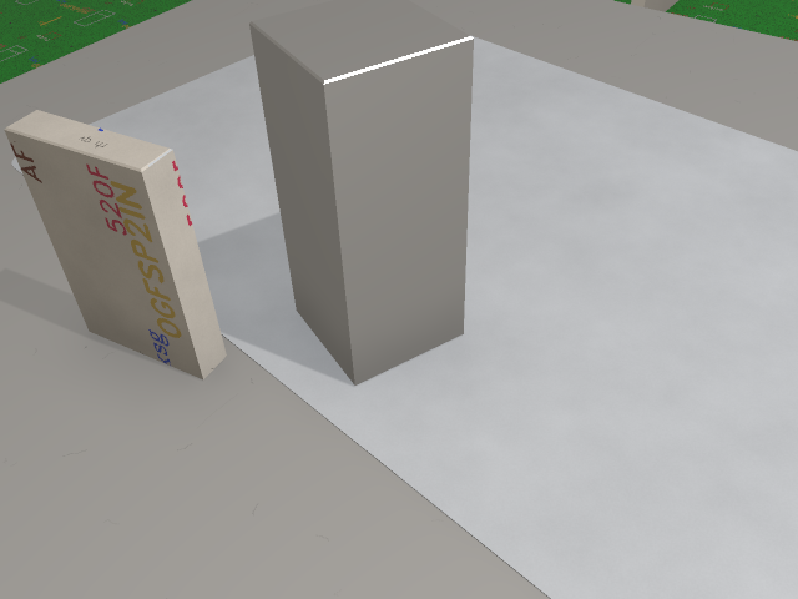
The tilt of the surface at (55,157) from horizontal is 90°.
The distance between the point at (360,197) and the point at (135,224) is 9.4 cm.
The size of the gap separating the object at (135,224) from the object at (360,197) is 4.3 cm.
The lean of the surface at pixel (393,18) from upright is 90°.
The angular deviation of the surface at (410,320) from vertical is 0°.
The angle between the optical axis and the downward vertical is 48°.
